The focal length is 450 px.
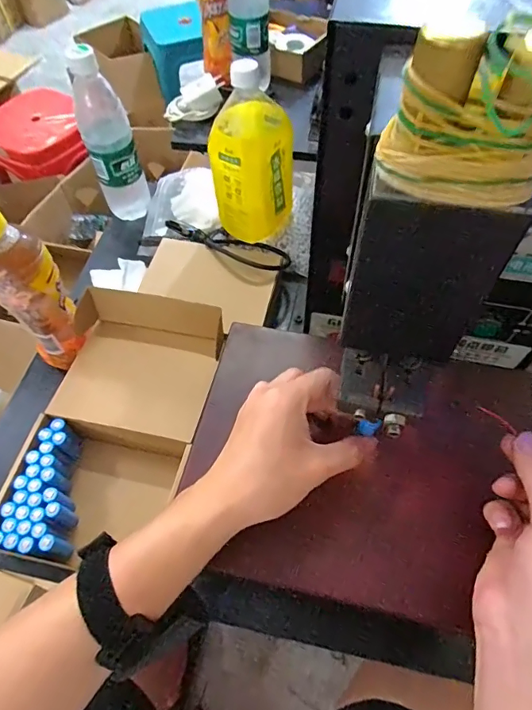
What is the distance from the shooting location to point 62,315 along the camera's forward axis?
495mm

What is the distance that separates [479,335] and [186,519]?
31.5 centimetres

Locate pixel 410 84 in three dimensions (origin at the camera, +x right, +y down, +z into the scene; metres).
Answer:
(0.051, -0.096, 0.160)

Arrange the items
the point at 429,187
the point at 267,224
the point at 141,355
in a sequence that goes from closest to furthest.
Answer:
the point at 429,187 < the point at 141,355 < the point at 267,224

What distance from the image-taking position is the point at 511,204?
18.2cm

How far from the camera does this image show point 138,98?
5.536 ft

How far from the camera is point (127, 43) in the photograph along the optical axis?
2053 millimetres

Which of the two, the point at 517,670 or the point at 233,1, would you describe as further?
the point at 233,1

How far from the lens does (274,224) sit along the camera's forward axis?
0.61m

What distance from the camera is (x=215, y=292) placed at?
55.7 centimetres

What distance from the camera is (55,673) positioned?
0.26 m

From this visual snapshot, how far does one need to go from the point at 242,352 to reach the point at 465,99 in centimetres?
29.2

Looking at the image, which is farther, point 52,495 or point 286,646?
point 286,646

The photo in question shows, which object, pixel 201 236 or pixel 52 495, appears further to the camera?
pixel 201 236

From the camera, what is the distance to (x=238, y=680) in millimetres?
949

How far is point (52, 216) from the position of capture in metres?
1.20

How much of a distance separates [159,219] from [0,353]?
0.62 meters

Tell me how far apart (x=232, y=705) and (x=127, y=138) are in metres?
1.06

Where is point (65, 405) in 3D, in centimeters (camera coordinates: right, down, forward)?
(-21.5, 5.4, 48.4)

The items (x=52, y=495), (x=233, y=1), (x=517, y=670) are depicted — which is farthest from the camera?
(x=233, y=1)

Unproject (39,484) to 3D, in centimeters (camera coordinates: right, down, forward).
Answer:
(-21.8, 12.5, 43.4)

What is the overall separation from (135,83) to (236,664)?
6.036 feet

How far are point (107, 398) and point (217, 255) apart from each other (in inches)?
8.98
